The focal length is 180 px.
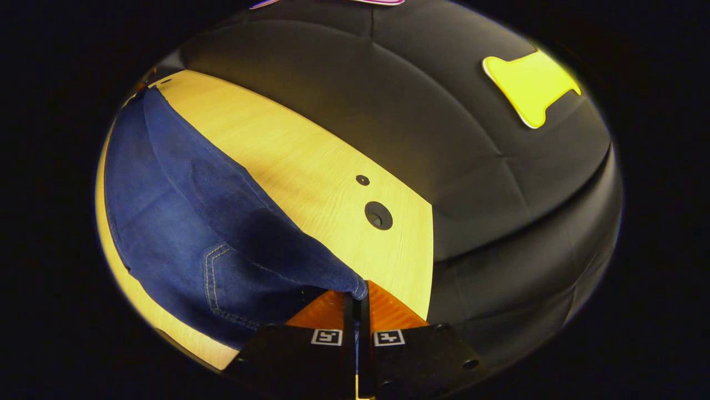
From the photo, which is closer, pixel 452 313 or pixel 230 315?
pixel 230 315

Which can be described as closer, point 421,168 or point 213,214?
point 213,214

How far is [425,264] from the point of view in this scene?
256 millimetres

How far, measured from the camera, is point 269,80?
10.33 inches

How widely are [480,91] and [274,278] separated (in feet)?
1.28

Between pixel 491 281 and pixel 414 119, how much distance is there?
48.8 cm

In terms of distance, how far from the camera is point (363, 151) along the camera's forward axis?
360 mm

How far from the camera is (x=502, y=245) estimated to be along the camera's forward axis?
0.35 meters

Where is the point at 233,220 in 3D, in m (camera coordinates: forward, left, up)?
(0.131, 0.108, -0.017)

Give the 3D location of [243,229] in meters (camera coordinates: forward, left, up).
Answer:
(0.131, 0.098, -0.024)

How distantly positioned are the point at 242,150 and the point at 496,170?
0.45 m

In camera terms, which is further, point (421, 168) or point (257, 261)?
point (421, 168)

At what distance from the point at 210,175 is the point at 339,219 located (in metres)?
0.16

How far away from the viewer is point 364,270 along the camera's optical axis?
0.20 metres

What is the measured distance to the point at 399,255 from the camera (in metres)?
0.24

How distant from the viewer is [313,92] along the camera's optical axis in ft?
0.90

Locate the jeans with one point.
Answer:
[183,222]

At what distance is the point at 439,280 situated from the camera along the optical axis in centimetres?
46.6
